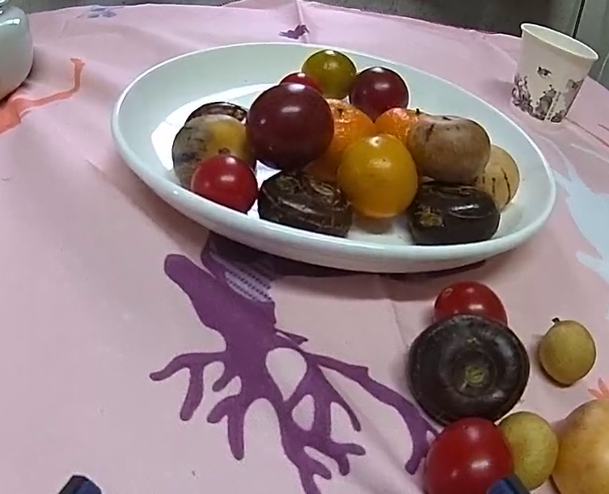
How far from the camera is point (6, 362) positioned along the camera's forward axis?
0.16 meters

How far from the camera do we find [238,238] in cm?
19.9

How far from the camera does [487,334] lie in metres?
0.16

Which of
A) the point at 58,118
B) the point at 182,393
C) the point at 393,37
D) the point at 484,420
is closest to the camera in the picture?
the point at 484,420

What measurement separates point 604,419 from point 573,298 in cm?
10.3

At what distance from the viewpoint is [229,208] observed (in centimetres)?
20.2

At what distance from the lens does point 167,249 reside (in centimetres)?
21.1

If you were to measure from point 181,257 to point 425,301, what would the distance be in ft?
0.35

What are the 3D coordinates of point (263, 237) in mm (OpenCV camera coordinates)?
(-15, -4, 186)

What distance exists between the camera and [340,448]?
0.15 meters

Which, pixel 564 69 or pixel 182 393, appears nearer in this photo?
pixel 182 393

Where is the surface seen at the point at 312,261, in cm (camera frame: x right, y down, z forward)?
(0.3, 0.6, 19.8)

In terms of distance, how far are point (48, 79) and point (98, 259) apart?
241 millimetres

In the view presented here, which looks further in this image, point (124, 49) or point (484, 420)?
point (124, 49)

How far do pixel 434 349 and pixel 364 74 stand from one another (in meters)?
0.22

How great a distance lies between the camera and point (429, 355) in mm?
165

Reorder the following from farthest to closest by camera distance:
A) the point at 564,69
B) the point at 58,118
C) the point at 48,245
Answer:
1. the point at 564,69
2. the point at 58,118
3. the point at 48,245

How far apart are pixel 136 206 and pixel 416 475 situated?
0.17m

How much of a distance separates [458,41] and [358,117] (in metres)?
0.37

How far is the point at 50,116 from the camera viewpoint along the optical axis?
298 mm

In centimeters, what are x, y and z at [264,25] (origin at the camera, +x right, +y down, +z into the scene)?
(-3.9, -23.3, 48.2)

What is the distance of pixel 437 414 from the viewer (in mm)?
161

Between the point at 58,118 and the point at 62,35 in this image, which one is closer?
the point at 58,118
